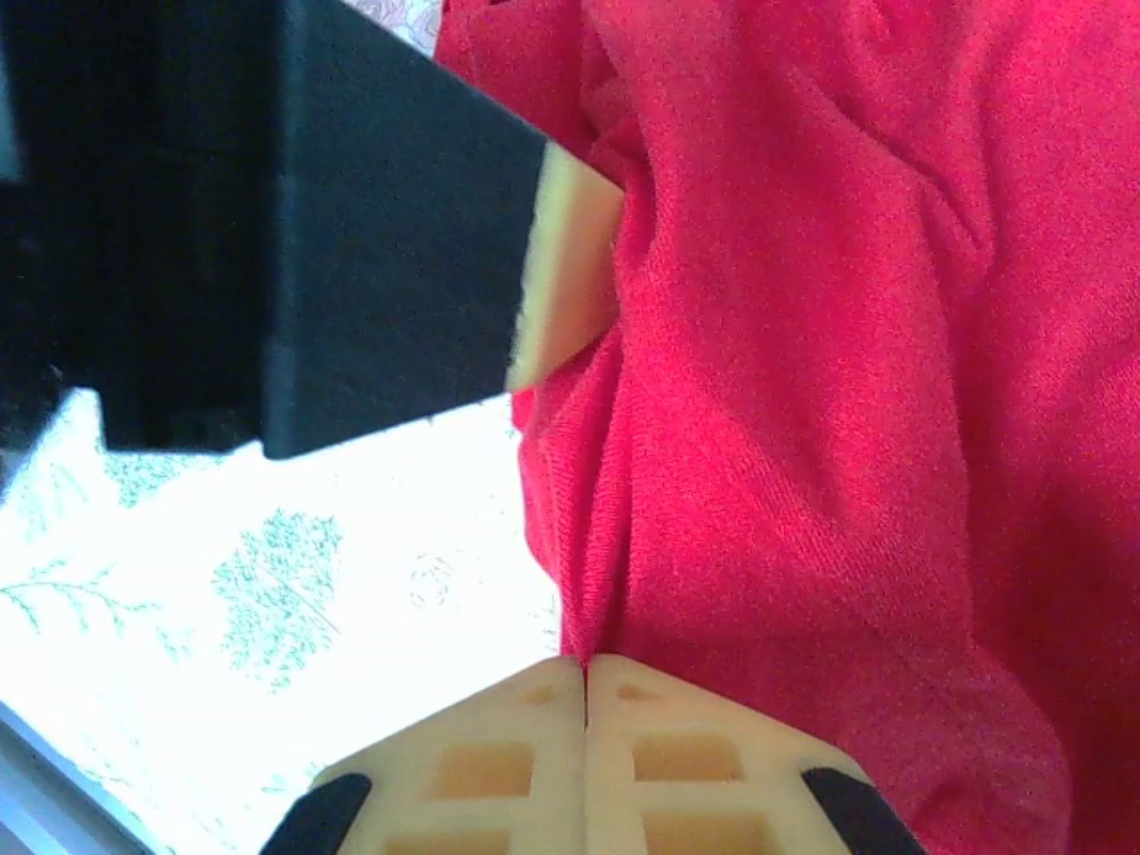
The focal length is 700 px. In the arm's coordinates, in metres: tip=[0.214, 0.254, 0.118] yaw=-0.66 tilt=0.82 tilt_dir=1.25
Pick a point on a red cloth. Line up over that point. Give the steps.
Red cloth: at (832, 485)
Where the gripper would land: (711, 672)
Offset right in the picture: about 0.035 m
Offset up in the picture: about 0.028 m
Picture right, in the arm's axes = (cos(yaw), sin(yaw)) = (cos(-0.66), sin(-0.66)) = (0.790, -0.613)
Picture up, in the arm's axes = (-sin(yaw), cos(yaw)) = (0.613, 0.790)
Move = offset right * picture right + offset up * picture up = 0.035 * (0.790, -0.613) + 0.028 * (0.613, 0.790) = (0.045, 0.001) m
New position = tip + move = (0.214, 0.254) + (0.045, 0.001) = (0.259, 0.255) m
Distance to move = sqrt(0.045^2 + 0.001^2) = 0.045 m
Lined up before the move (within 0.02 m)? 0.045 >= 0.02, so no
